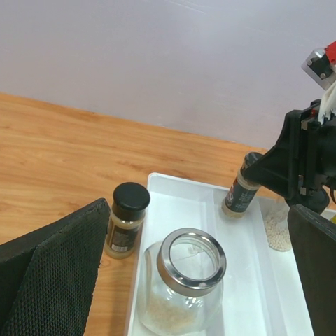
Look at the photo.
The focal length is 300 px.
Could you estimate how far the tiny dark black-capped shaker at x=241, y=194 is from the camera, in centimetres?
42.0 cm
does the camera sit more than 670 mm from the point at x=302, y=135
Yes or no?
no
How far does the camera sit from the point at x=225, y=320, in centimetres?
36.3 cm
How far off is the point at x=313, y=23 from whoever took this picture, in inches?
19.5 in
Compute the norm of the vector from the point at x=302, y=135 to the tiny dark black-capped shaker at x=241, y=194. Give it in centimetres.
13.9 cm
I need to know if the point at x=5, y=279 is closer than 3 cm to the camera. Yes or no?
no
